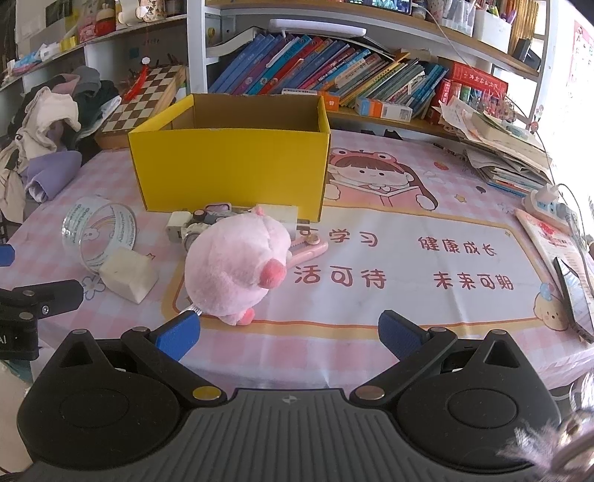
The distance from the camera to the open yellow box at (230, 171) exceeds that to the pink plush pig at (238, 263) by 4.9in.
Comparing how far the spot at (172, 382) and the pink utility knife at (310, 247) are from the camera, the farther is the pink utility knife at (310, 247).
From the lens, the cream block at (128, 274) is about 9.2in away.
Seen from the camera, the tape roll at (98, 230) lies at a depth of 12.6in.
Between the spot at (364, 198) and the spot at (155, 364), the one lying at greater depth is the spot at (364, 198).
